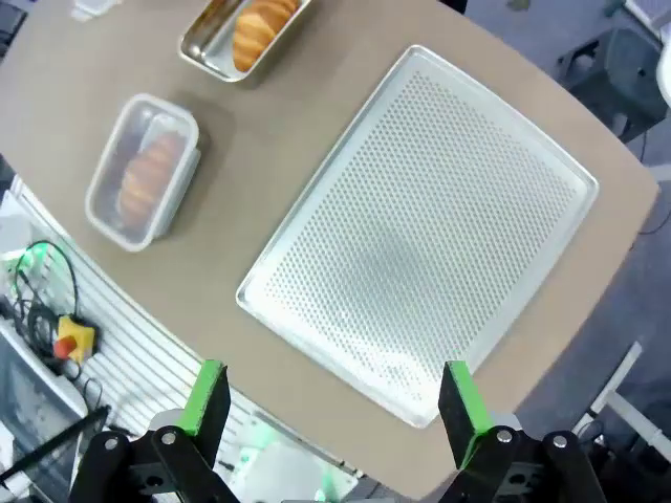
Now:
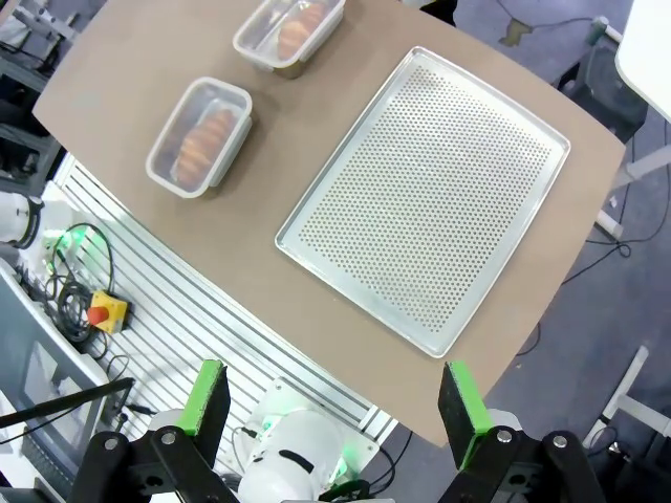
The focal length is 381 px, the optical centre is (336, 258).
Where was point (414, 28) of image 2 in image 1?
[412, 18]
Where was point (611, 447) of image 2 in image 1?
[597, 440]
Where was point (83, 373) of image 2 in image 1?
[60, 399]
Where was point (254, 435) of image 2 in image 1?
[231, 468]
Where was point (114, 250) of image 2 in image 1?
[76, 271]
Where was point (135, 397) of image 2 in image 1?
[114, 418]
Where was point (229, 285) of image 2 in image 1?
[190, 340]
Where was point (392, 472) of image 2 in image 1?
hidden
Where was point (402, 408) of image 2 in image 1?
[379, 469]
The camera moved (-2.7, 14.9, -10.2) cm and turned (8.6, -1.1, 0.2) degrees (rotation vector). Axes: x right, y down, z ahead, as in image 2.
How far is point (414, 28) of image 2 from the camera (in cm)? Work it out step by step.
Same point in image 1: (412, 18)
Lens distortion: too large to triangulate
Depth by eye ≈ 57.1 cm
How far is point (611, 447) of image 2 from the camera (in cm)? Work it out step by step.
Same point in image 1: (597, 440)
Lens distortion: too large to triangulate
Depth by eye ≈ 123.3 cm
